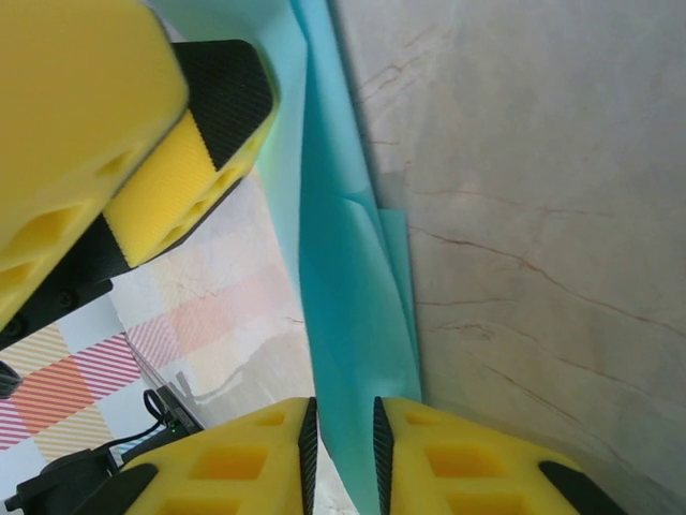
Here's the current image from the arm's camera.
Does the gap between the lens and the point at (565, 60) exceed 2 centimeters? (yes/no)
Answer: Yes
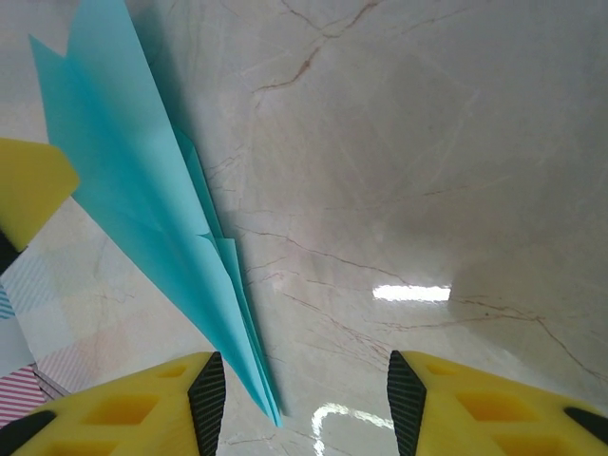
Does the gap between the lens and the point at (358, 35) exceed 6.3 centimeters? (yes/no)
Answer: Yes
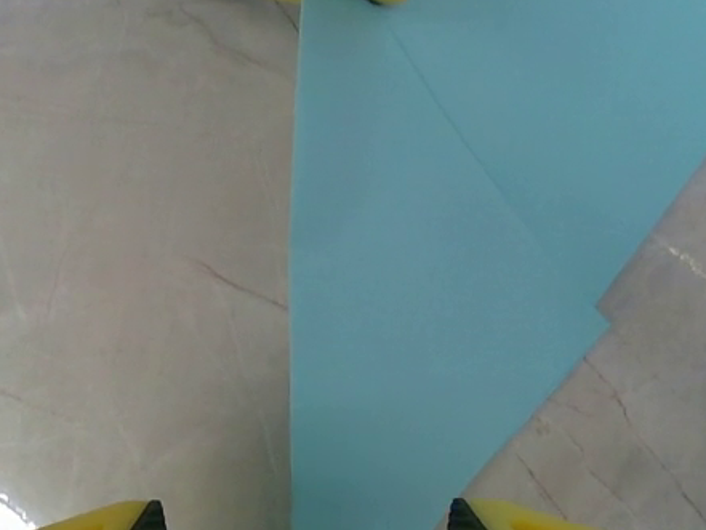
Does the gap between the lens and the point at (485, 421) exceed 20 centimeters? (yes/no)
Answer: No
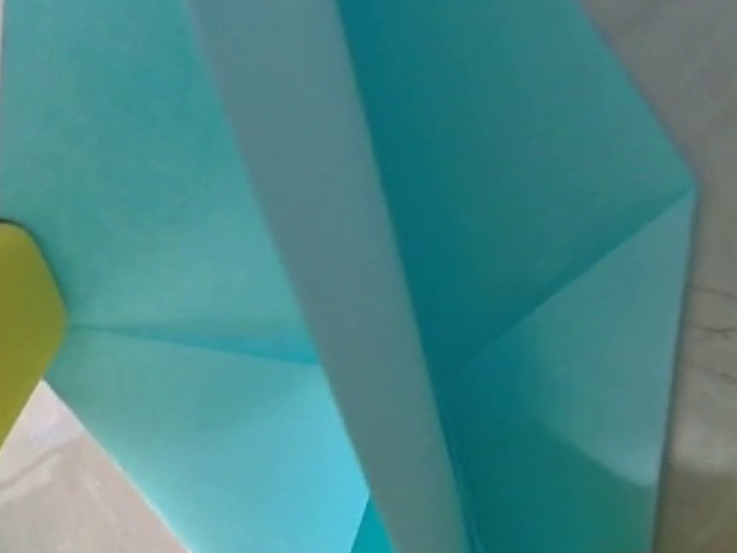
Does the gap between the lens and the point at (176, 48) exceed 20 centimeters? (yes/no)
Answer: No
